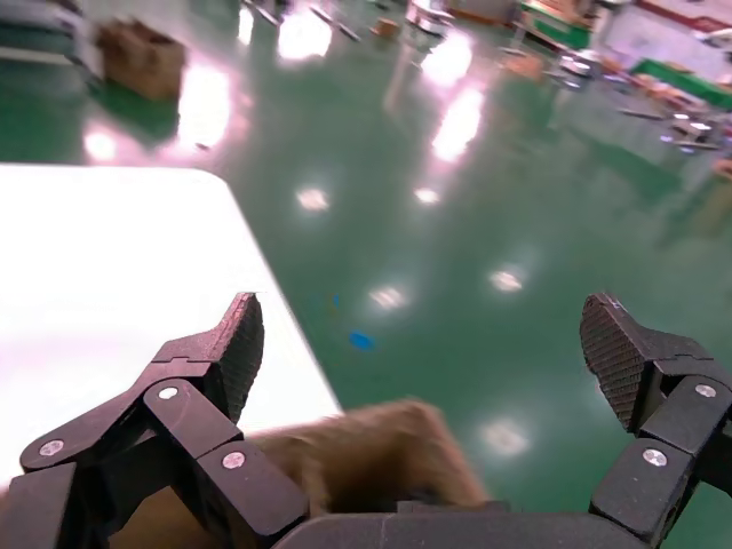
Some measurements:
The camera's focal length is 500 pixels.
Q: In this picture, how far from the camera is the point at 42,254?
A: Approximately 28.8 inches
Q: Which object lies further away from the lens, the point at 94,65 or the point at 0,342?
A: The point at 94,65
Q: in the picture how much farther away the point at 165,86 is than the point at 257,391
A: Approximately 79.9 inches
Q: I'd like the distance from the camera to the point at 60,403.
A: Approximately 22.3 inches
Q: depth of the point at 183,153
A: Approximately 92.7 inches
